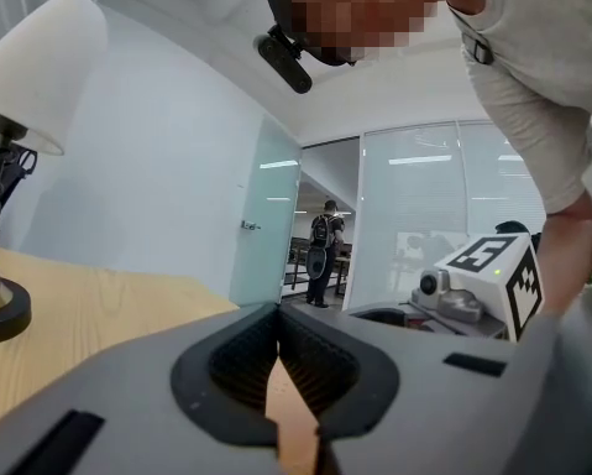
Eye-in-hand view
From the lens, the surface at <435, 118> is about 161 cm away.
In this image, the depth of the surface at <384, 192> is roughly 192 cm.
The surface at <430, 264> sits 164 cm from the camera.
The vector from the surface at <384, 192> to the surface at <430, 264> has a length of 86 cm.
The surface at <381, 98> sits 195 cm from the camera.
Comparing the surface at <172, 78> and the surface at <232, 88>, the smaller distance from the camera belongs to the surface at <172, 78>.
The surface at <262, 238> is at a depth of 215 cm.
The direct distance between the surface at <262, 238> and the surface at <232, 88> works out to 174 cm.
